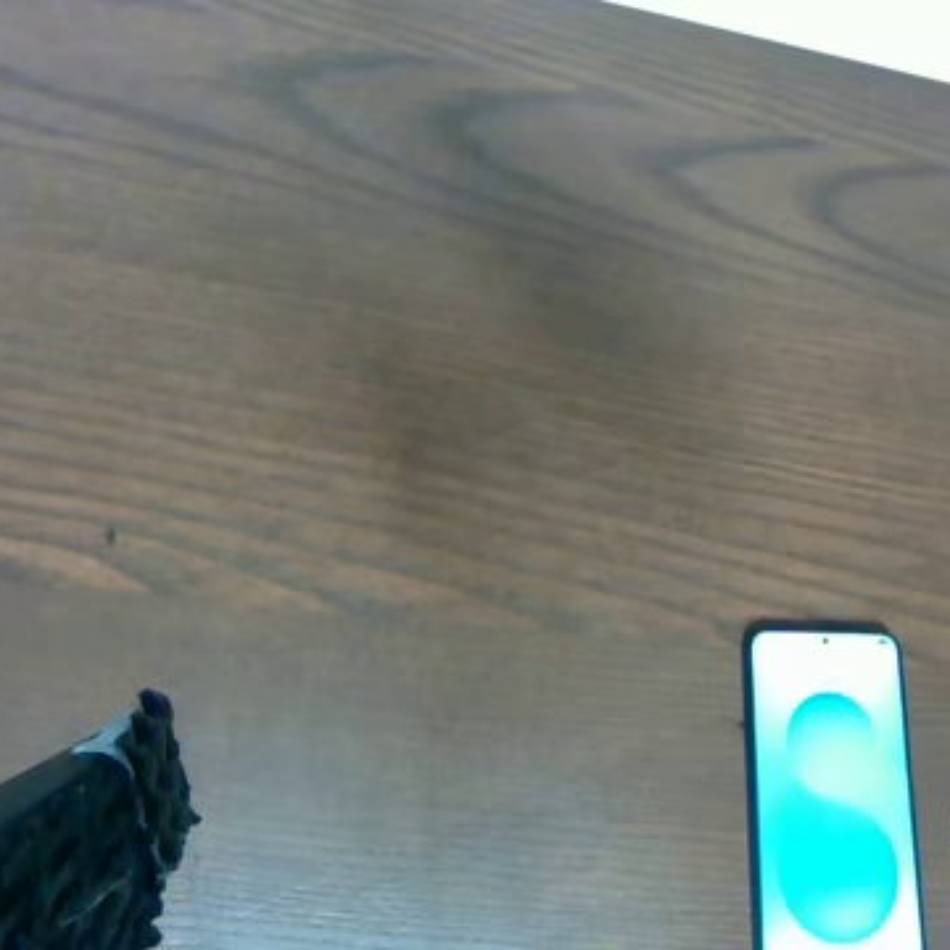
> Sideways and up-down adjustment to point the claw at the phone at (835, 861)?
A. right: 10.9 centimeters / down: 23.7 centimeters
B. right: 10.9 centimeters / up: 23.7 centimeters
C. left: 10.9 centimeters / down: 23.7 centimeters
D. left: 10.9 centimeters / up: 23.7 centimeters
A
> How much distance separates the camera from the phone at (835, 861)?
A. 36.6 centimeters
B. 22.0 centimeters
A
